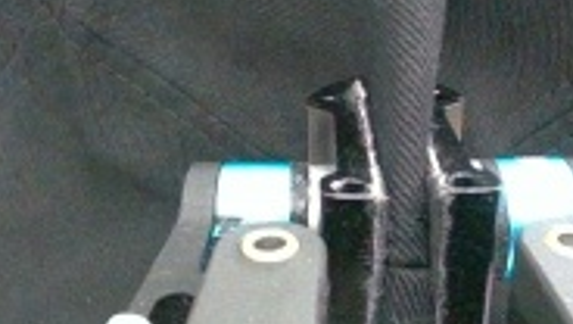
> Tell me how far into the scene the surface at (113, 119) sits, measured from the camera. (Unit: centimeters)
Its depth is about 14.0 cm.
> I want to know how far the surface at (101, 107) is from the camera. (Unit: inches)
The depth is 5.5 in.
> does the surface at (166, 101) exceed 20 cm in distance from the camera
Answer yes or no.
no
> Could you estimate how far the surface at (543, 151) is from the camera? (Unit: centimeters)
Looks like 13.3 cm.
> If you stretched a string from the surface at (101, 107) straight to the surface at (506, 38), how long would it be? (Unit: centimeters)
Close to 8.3 cm.
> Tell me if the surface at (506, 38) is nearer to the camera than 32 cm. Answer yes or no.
yes
